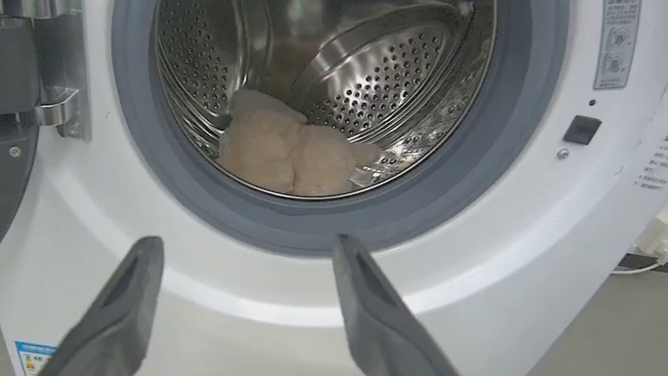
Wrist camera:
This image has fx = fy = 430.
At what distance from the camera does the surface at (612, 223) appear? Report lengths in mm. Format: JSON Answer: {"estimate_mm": 407}
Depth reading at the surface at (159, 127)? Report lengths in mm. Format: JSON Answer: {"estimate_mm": 335}
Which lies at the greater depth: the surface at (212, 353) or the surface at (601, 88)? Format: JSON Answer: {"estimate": "surface at (212, 353)"}
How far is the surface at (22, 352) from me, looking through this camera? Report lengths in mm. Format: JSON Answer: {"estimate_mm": 426}
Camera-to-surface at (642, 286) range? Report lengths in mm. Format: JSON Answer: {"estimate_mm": 1144}
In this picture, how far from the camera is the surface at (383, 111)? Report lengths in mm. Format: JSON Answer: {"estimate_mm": 756}
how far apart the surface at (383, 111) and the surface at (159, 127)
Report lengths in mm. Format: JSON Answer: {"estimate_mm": 483}
